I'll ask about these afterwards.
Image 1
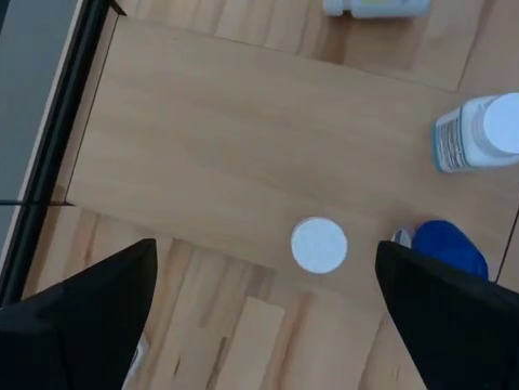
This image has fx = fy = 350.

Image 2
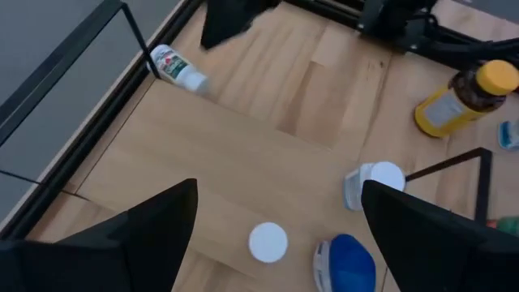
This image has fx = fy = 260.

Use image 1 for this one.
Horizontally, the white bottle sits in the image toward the right.
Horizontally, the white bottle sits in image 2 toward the left.
